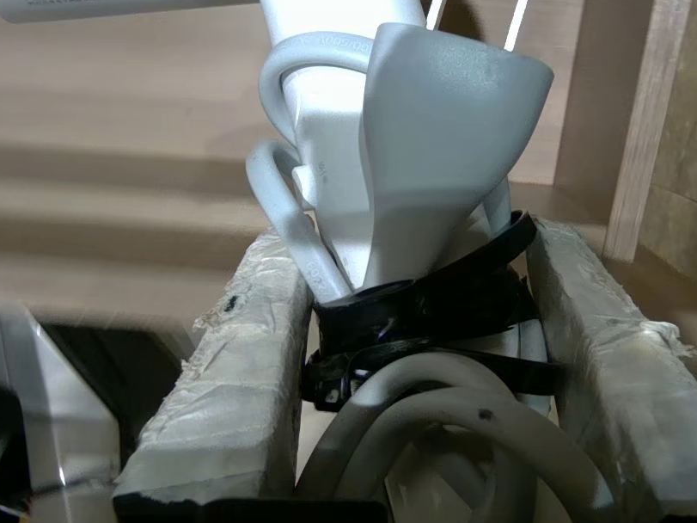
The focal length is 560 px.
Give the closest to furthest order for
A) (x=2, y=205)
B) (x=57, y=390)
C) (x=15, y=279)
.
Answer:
(x=15, y=279)
(x=2, y=205)
(x=57, y=390)

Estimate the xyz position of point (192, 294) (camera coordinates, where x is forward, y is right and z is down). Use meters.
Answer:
(0.258, -0.071, 0.016)

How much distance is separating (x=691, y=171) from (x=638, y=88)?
0.215 metres

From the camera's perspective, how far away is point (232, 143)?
0.434 meters

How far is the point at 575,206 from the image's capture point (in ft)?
1.147

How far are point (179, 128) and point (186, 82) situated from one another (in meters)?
0.036

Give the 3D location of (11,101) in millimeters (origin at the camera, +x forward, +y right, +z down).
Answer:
(446, -263, -124)

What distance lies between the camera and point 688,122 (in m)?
0.455

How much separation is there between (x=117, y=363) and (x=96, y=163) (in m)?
0.231

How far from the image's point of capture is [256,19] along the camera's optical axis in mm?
407

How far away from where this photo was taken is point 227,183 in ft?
1.297

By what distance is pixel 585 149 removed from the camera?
1.138ft

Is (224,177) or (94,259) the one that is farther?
(224,177)

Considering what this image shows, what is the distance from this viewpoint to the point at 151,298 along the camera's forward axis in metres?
0.257

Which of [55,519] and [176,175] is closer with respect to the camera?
[176,175]

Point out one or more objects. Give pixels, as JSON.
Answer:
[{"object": "black strap", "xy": [426, 310]}]

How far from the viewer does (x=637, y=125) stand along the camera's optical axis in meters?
0.284

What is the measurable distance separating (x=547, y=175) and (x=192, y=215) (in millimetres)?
254
